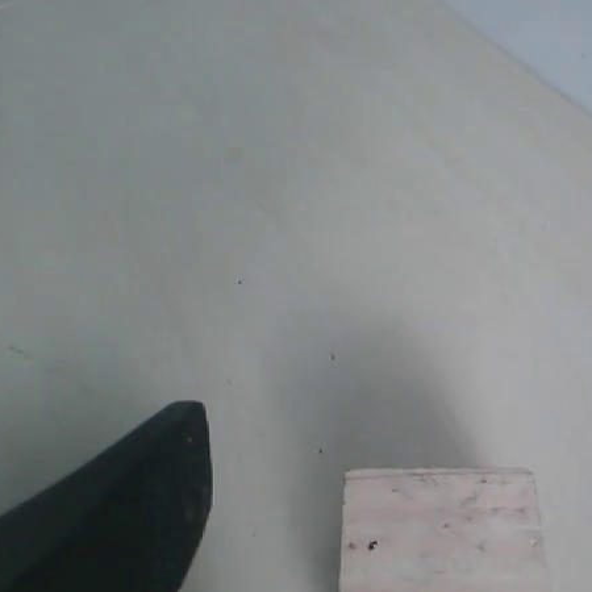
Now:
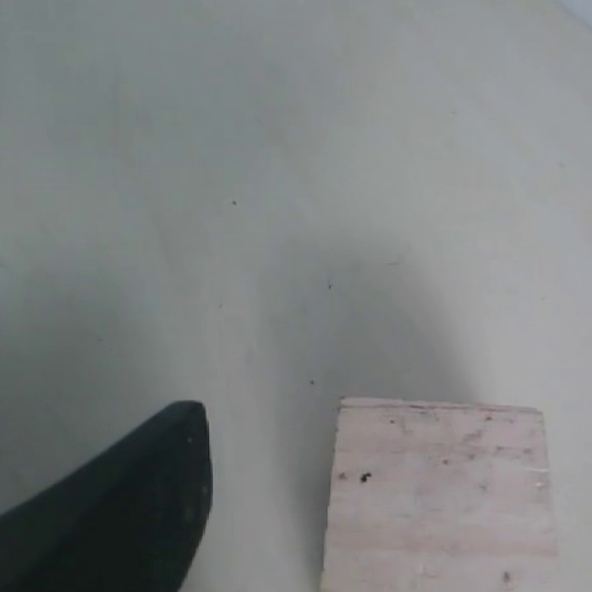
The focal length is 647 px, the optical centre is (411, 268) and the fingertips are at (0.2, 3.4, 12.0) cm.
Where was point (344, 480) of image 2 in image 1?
[352, 550]
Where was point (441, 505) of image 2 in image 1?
[443, 568]
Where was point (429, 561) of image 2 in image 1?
out of view
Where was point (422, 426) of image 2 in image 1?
[423, 493]
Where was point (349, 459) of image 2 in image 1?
[356, 529]
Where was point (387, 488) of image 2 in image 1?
[393, 554]
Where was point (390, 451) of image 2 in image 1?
[394, 519]
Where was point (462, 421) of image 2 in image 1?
[459, 485]
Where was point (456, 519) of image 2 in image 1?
[458, 580]
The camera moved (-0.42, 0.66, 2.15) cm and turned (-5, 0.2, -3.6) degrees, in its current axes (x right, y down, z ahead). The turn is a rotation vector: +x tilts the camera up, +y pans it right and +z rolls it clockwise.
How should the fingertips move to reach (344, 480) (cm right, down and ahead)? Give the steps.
Same point in image 1: (352, 550)
Lens distortion: small
Corrected for the turn = (352, 550) rotated by (5, -0.2, 3.6) degrees = (336, 481)
Parallax in x = 336 - 344 = -8 px, too small to triangulate
Depth by eye ≈ 17.8 cm
Right of the camera = (x - centre x) × depth / focal length = (344 - 411) × 17.8 / 647 = -1.8 cm
Down from the camera = (y - centre y) × depth / focal length = (480 - 268) × 17.8 / 647 = 5.8 cm
Offset = (right, down, depth) - fingertips = (-1.8, 5.8, 17.8) - (0.2, 3.4, 12.0) = (-2.0, 2.4, 5.8) cm
Between the fingers? no
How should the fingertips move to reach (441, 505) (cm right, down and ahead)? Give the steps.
Same point in image 1: (443, 568)
Lens distortion: small
Corrected for the turn = (443, 568) rotated by (5, -0.2, 3.6) degrees = (423, 503)
Parallax in x = 423 - 441 = -18 px
Pixels from centre = 423 - 411 = 12 px
Depth = (focal length × move right - pixels from centre × move ahead) / parallax = (647 × (-0.42) - 12 × 2.15) / (-18) = (-271.74 - 25.8) / (-18) = -297.54 / (-18) = 16.5 cm
Right of the camera = (x - centre x) × depth / focal length = (441 - 411) × 16.5 / 647 = 0.8 cm
Down from the camera = (y - centre y) × depth / focal length = (505 - 268) × 16.5 / 647 = 6.0 cm
Offset = (right, down, depth) - fingertips = (0.8, 6.0, 16.5) - (0.2, 3.4, 12.0) = (0.6, 2.6, 4.5) cm
Between the fingers? no
